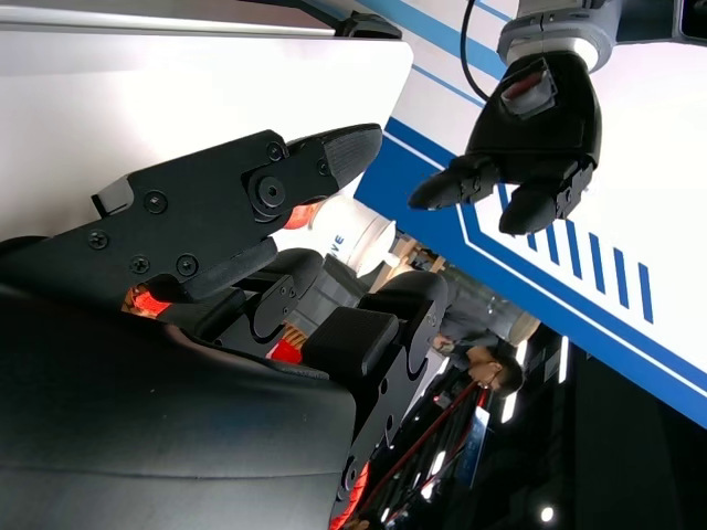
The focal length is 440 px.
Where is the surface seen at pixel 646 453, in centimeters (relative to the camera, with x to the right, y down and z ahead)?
(190.4, 121.6, 282.4)

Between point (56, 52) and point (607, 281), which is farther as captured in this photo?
point (607, 281)

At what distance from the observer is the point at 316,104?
423 millimetres

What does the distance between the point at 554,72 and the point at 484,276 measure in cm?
93.6

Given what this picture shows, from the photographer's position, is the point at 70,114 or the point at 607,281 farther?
the point at 607,281

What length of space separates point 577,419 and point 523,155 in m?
3.938

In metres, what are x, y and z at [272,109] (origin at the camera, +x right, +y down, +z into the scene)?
(-0.070, -0.131, 0.360)

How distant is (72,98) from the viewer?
0.650 feet

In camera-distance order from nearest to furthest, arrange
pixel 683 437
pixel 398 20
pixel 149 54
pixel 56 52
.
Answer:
1. pixel 56 52
2. pixel 149 54
3. pixel 398 20
4. pixel 683 437

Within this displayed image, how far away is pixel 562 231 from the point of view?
1036mm

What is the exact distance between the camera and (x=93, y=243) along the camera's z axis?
0.061 metres

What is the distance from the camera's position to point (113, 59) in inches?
7.97

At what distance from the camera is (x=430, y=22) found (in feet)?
3.147

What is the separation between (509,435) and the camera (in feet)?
14.136

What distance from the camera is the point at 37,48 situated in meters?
0.171

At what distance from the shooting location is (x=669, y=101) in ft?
2.674

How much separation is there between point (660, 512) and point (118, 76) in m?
3.375

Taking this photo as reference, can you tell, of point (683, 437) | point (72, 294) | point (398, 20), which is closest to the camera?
point (72, 294)

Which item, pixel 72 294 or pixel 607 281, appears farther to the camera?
pixel 607 281

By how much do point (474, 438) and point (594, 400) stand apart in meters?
1.363

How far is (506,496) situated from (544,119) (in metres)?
4.299

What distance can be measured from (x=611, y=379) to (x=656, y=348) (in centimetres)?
287.0

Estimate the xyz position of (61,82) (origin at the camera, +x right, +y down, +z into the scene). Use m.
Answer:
(-0.129, -0.081, 0.188)
